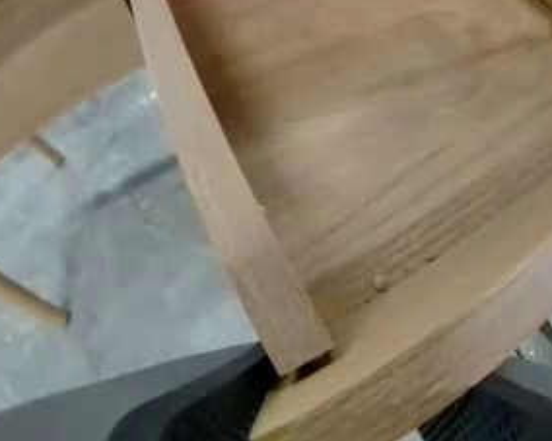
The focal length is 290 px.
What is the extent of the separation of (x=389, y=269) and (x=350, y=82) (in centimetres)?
11.2

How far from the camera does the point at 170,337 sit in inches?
17.84

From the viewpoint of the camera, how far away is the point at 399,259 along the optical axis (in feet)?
0.44

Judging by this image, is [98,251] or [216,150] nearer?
[216,150]

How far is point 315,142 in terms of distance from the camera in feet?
0.51

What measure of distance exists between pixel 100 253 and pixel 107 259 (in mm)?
25

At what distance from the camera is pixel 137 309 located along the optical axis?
481 mm

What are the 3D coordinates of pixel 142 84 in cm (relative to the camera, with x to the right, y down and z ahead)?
(-36.1, -34.5, 71.6)

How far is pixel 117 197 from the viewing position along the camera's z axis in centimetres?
58.5

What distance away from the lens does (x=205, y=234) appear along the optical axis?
0.51 meters

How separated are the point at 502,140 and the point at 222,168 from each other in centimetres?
16.0

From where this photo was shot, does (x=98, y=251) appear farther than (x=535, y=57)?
Yes

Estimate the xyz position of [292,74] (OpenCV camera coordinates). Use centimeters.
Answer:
(0.7, -8.8, 16.6)

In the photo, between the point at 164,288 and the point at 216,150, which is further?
the point at 164,288

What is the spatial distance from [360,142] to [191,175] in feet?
0.32

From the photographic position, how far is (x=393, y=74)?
15.6 centimetres

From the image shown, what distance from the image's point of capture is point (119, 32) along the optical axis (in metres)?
0.19

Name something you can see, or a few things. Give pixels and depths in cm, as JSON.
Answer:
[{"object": "drawer", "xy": [385, 107], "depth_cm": 15.2}]
